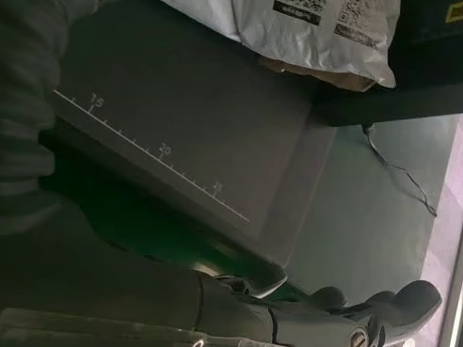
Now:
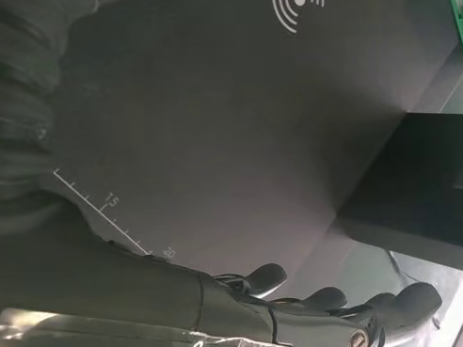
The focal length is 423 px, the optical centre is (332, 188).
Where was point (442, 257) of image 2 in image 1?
[421, 107]
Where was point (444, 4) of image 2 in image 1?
out of view
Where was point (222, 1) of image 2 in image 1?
out of view
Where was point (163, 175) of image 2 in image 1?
[137, 73]
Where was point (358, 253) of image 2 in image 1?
[342, 148]
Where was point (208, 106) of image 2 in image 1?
[160, 2]
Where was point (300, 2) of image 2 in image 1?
out of view
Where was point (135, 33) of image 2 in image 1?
out of view
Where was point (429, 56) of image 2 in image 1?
out of view
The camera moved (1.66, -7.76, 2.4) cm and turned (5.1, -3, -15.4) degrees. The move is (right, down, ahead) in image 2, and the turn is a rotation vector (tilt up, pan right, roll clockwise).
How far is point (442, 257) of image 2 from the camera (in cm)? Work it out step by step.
Same point in image 1: (421, 107)
Lens distortion: small
Corrected for the turn = (421, 107) rotated by (-5.1, 3, 15.4) degrees = (457, 174)
Disparity in y = 174 - 257 = -83 px
Pixels from centre = 174 - 188 = -14 px
Depth = (focal length * move down - pixels from centre * move ahead) / disparity = (423 * (-7.76) - (-14) * 2.4) / (-83) = (-3282.48 - (-33.6)) / (-83) = -3248.88 / (-83) = 39.1 cm
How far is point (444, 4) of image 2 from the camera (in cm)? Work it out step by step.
Same point in image 1: out of view, so can't triangulate
Estimated depth ≈ 54.3 cm
